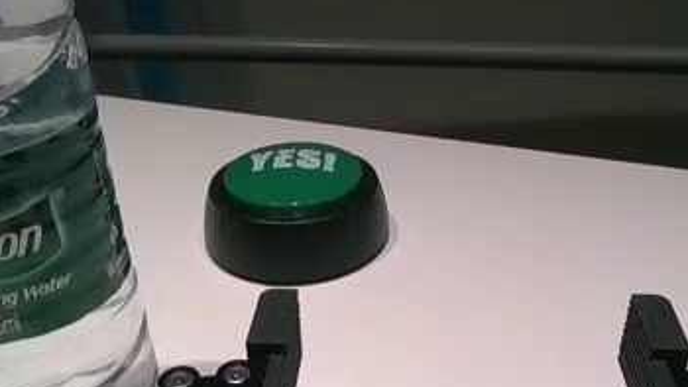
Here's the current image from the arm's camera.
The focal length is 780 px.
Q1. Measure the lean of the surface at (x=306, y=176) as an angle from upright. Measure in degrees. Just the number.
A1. 80

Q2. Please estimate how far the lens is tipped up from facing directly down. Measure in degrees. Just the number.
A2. 61

